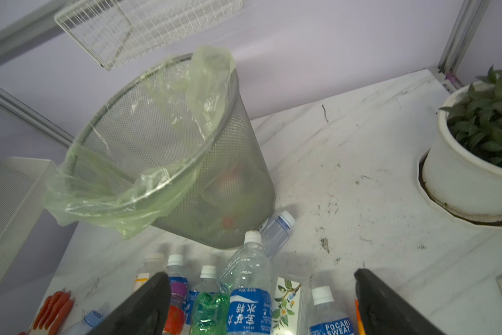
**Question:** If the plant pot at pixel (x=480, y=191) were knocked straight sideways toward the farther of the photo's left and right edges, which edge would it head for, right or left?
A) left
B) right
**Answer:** A

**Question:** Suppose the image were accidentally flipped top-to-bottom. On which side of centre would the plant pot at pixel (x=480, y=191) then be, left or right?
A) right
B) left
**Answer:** A

